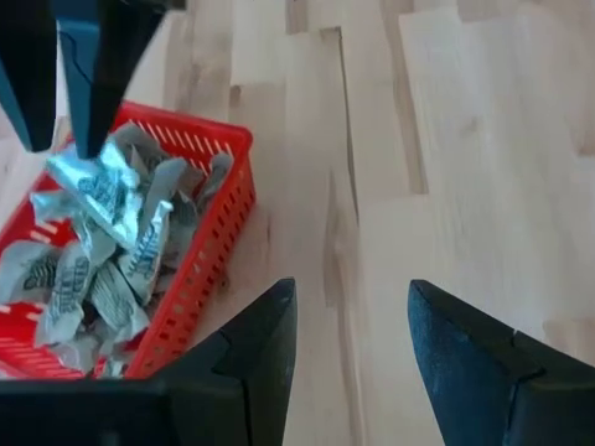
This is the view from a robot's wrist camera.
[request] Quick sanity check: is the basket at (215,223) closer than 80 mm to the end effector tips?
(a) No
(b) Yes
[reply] a
